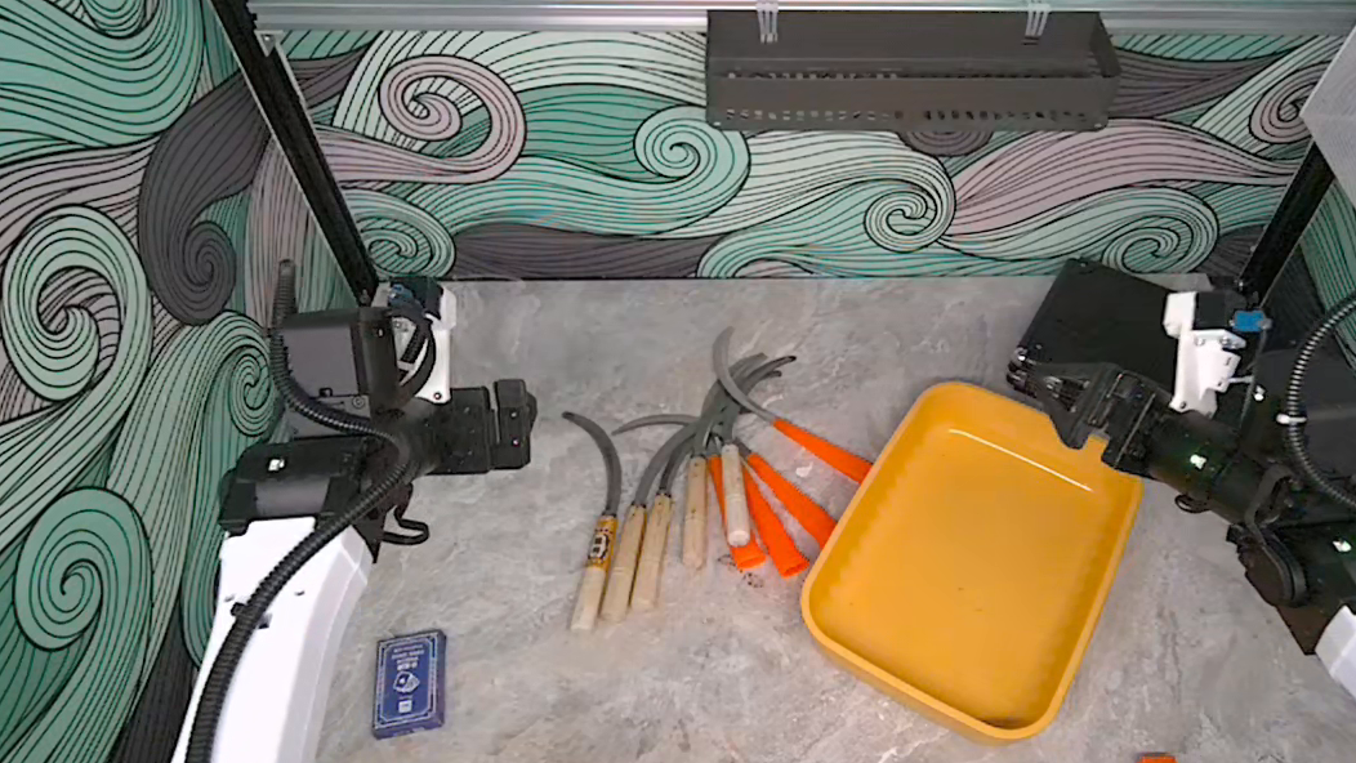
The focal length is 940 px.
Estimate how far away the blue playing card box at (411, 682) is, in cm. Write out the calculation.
Edges: (411, 630), (411, 734)
Real size ≈ 9.5 cm
Size in pixels = 734 − 630 = 104 px
Depth = focal length × real size / size in pixels = 940 × 9.5 / 104 = 85.9 cm
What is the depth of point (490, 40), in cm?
102.0
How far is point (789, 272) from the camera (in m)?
1.271
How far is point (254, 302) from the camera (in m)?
1.028
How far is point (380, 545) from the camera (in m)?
0.540
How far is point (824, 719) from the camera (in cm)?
87.5
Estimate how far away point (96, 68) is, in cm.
78.4
